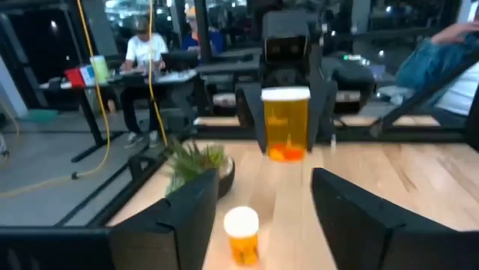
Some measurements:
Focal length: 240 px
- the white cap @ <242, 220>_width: 1.8 inches.
